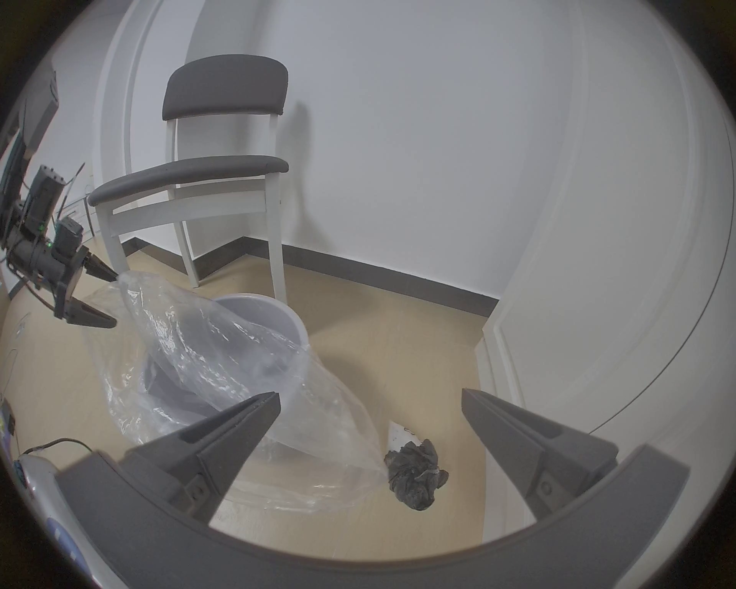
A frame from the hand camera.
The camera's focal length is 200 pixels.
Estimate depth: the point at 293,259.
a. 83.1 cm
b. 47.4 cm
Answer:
a
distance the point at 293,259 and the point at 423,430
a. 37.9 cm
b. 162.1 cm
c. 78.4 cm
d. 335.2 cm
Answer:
c
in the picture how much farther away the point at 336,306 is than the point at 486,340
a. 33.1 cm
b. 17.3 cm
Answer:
b
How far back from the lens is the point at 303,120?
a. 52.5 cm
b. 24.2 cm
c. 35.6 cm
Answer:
a
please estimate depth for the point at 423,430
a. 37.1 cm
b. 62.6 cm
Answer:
a
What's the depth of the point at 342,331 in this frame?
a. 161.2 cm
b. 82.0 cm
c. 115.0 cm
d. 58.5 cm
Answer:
d
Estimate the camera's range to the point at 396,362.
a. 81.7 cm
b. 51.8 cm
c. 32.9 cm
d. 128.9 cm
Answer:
b
